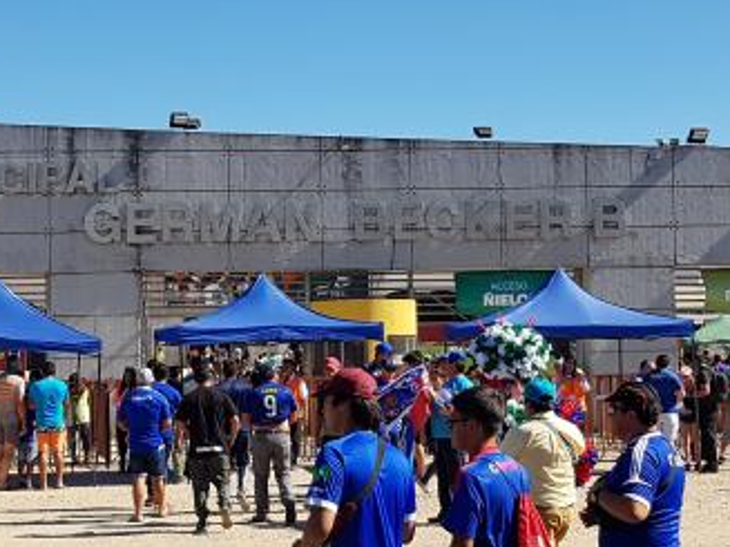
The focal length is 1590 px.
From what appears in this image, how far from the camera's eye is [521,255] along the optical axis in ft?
106

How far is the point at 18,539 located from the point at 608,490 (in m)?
9.97

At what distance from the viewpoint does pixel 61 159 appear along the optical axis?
30.6m

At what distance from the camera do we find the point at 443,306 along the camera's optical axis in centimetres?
3277

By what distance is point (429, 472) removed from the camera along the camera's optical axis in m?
19.0

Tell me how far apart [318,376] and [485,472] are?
76.4ft

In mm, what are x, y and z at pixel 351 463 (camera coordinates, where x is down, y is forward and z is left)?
(741, 6236, 54)

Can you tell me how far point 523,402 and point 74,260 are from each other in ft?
69.1

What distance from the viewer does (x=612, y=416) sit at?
7.27 meters

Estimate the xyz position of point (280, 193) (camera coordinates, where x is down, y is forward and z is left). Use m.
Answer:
(-1.59, 31.37, 1.68)

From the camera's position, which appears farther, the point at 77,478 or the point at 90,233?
the point at 90,233

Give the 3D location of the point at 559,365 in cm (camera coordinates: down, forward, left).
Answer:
(131, 2317, -278)

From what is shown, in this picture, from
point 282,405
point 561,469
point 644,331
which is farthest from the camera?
point 644,331

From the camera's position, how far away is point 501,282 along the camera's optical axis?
105 feet

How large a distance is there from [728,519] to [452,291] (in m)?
15.8

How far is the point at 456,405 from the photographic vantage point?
21.8 feet

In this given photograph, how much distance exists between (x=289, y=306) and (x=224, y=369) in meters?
3.23

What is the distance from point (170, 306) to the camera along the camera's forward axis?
102 feet

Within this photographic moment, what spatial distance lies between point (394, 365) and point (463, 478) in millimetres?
14353

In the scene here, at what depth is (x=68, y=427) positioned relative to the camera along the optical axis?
79.3 feet

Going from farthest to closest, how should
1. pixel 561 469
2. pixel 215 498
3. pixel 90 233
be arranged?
pixel 90 233, pixel 215 498, pixel 561 469

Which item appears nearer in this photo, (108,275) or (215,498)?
(215,498)

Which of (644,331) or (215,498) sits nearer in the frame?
(215,498)
